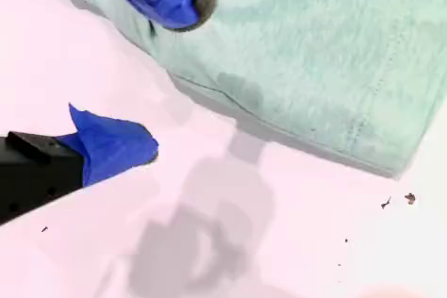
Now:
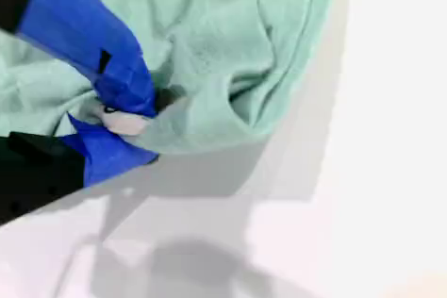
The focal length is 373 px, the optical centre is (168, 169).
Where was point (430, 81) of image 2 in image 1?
out of view
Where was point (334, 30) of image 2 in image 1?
out of view
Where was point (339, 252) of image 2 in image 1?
out of view
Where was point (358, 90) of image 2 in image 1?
out of view
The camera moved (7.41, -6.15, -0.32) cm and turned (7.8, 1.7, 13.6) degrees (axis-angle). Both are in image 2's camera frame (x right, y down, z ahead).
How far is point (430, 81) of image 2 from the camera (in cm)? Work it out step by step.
In image 1: out of view, so can't triangulate
Depth ≈ 12.0 cm
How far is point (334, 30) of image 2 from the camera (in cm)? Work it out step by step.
In image 1: out of view, so can't triangulate
Depth ≈ 13.4 cm
